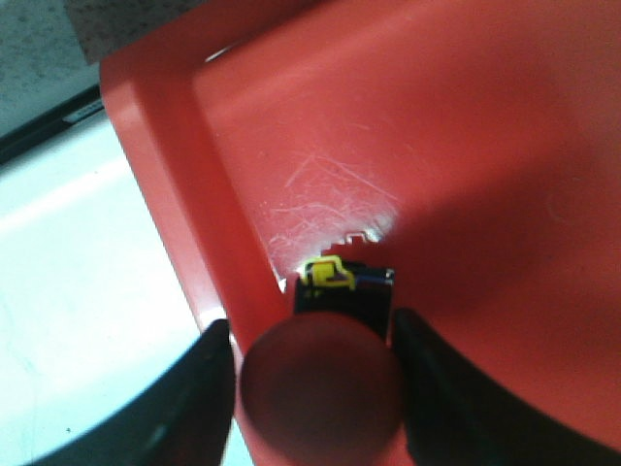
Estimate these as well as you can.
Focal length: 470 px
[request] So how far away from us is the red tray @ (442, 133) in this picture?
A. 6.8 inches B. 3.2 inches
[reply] A.
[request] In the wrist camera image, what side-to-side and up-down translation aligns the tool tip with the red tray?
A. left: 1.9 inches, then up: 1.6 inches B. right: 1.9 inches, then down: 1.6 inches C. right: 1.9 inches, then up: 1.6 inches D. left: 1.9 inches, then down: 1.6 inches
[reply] C.
